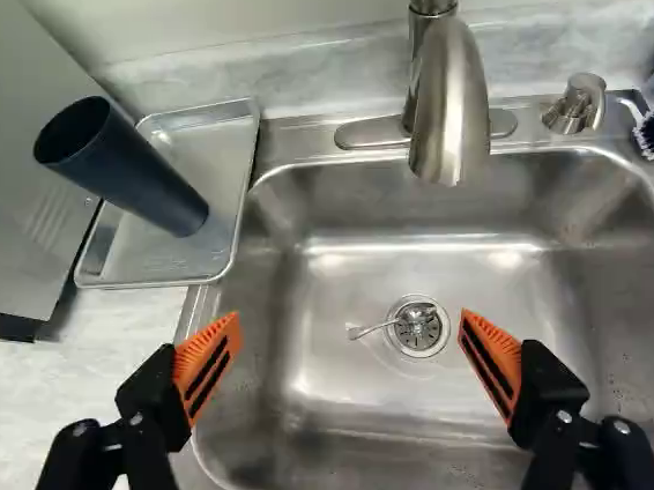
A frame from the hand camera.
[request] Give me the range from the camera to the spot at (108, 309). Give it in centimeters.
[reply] I'd say 39.7 cm.
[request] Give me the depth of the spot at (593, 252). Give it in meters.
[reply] 0.400 m.
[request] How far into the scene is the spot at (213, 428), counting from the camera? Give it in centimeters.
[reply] That's 31.9 cm.
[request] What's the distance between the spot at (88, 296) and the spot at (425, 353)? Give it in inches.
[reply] It comes to 21.1 in.
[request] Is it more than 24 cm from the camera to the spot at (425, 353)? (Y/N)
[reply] Y.
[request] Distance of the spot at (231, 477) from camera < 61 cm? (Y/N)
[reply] Y.
